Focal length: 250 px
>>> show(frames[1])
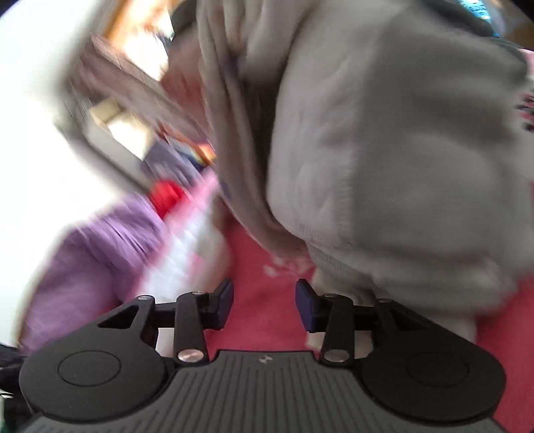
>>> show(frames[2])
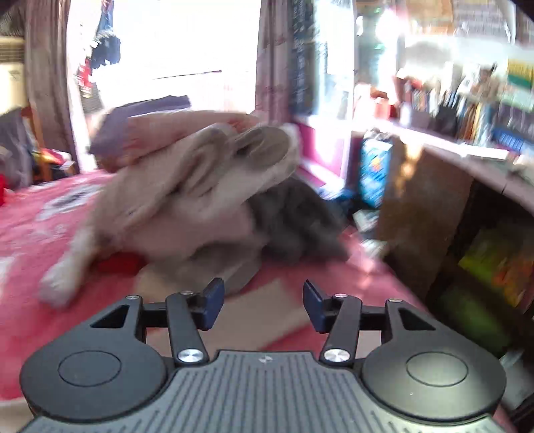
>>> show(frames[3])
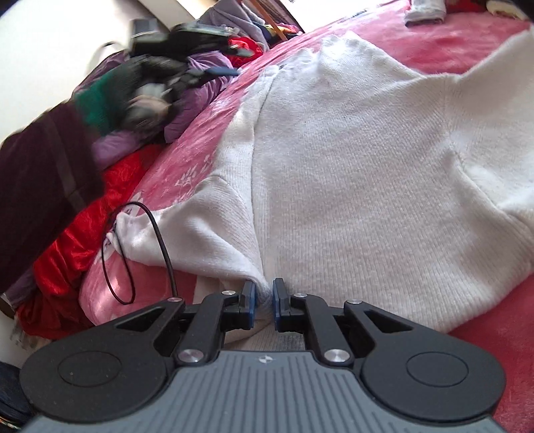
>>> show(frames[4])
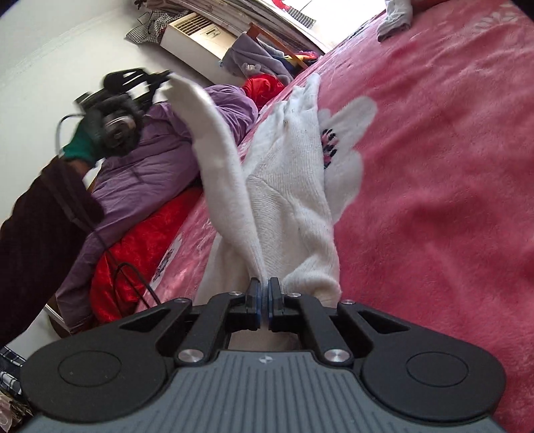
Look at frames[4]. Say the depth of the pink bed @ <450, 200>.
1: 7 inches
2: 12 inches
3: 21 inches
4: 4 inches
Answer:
4
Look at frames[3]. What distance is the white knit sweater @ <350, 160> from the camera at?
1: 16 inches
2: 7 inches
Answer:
2
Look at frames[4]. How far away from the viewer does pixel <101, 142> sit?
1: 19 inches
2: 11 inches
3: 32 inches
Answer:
2
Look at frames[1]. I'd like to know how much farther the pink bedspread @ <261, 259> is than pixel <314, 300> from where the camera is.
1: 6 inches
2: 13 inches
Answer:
1
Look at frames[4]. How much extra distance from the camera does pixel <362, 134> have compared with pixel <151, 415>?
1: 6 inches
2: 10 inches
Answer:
1
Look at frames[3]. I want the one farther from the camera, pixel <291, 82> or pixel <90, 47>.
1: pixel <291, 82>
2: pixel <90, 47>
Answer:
2
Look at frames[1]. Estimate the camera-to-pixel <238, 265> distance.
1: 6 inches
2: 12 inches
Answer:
2
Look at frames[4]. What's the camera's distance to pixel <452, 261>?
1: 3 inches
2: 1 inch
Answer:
1
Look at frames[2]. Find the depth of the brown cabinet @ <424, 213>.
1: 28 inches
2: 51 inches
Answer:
1
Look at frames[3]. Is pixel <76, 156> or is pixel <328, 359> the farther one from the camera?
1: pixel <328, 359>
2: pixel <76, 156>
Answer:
2
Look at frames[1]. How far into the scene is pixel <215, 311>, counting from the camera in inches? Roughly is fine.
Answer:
4 inches
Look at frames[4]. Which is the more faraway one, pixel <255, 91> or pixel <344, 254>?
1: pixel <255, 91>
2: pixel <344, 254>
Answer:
1
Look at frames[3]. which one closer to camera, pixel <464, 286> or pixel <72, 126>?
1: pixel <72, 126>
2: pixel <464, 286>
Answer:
2
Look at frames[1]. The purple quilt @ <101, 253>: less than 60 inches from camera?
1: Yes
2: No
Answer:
1
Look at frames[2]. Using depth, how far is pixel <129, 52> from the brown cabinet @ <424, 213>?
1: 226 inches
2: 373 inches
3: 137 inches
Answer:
3
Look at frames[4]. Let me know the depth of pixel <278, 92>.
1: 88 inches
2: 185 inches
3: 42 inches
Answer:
3
